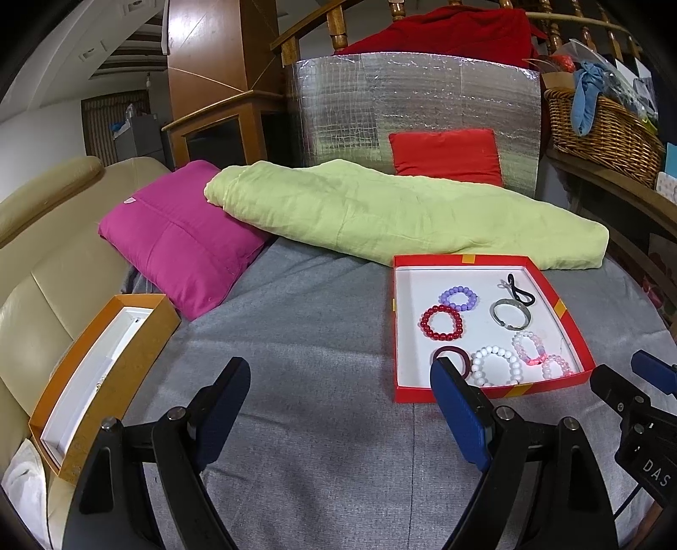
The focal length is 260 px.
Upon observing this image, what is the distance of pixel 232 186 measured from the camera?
17.38 inches

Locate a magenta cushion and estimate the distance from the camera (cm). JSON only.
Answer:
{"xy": [186, 237], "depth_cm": 42.9}

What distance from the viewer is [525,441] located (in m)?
0.053

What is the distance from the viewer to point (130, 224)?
404 mm

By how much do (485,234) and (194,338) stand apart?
0.543 metres

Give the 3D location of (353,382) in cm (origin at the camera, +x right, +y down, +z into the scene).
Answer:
(1.8, 10.4, 28.0)

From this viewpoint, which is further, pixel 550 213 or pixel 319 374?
pixel 550 213

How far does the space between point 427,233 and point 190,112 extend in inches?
38.13

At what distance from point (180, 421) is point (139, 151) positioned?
431.8cm

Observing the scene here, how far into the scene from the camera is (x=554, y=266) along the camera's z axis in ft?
1.285

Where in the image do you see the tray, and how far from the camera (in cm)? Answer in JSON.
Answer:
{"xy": [424, 394], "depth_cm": 23.3}

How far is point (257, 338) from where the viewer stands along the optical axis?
1.146 feet

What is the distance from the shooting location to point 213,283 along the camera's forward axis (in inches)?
16.85

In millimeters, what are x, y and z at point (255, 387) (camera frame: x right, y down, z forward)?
(-98, 115, 282)

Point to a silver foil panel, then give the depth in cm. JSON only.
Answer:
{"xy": [415, 110], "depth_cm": 76.7}

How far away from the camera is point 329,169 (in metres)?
0.668

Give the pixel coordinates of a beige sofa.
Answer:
(38,262)

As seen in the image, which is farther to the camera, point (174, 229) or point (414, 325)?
point (174, 229)

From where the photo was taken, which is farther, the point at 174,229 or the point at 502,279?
the point at 174,229

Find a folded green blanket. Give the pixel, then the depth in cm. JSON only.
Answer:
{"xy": [402, 212], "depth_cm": 45.2}

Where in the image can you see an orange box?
(102,377)

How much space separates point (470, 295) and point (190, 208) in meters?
0.547

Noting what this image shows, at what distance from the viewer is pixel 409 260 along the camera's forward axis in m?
0.440
